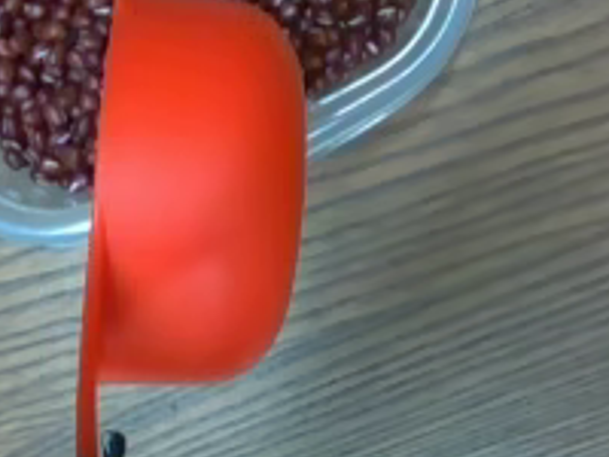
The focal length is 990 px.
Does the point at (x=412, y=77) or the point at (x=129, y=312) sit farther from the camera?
point at (x=412, y=77)
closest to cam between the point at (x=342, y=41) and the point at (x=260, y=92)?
point at (x=260, y=92)
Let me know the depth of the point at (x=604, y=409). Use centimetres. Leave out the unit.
34.1
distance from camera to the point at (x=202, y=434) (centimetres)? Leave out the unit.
34.4
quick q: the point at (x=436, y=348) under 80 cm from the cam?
Yes.
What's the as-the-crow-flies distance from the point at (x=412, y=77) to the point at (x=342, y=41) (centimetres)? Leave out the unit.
3.4
